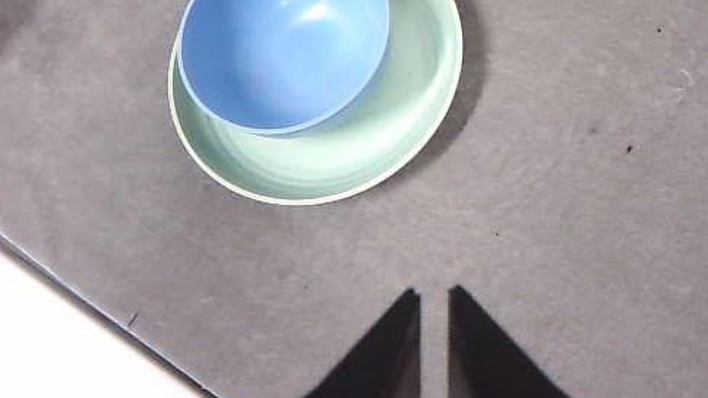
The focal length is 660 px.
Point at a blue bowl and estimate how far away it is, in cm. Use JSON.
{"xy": [284, 25], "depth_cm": 46.0}
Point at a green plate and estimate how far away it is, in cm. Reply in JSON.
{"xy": [329, 161], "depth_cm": 42.6}
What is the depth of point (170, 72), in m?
0.455
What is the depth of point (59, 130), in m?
0.481
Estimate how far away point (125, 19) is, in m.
0.503
